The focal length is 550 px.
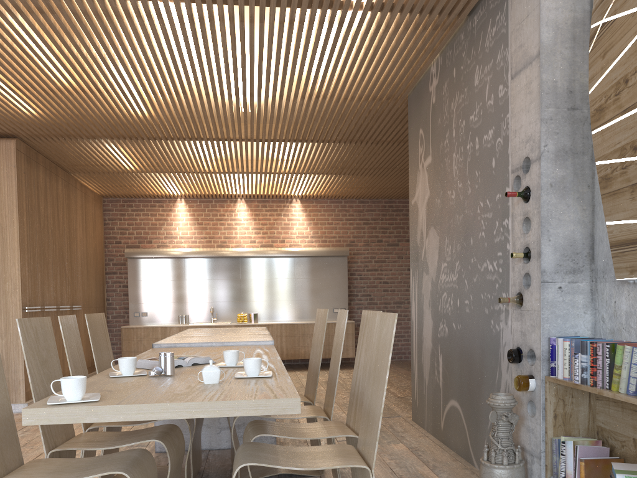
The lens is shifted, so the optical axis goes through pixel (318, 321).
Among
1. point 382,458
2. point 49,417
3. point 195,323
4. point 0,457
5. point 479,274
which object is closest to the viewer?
point 49,417

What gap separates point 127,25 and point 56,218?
4360 millimetres

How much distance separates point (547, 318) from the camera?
10.0ft

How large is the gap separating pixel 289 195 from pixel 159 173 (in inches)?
108

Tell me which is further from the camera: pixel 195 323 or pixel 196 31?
pixel 195 323

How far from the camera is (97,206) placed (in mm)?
9789

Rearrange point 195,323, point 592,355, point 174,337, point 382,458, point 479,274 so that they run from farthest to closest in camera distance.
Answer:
point 195,323
point 174,337
point 382,458
point 479,274
point 592,355

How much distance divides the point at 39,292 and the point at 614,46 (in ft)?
22.1

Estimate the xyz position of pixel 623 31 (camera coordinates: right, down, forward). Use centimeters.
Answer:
(133, -126, 238)

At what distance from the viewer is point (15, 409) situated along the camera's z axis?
6.40 meters

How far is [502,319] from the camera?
11.5 ft

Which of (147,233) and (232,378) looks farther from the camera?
(147,233)

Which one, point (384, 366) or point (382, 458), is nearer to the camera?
point (384, 366)

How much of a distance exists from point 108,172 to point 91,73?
365 centimetres

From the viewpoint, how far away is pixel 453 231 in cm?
434

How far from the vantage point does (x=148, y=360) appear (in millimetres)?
3132

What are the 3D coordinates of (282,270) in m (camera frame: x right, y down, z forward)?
(-0.68, -0.96, 10.32)

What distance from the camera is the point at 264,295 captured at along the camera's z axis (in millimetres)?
10290

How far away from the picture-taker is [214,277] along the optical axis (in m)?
10.2

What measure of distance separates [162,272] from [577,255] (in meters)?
8.24

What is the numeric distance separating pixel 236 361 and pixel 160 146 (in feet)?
16.4

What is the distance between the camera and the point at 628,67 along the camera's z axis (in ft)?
7.78

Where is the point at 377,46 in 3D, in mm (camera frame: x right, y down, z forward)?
(467, -2183, 4334)
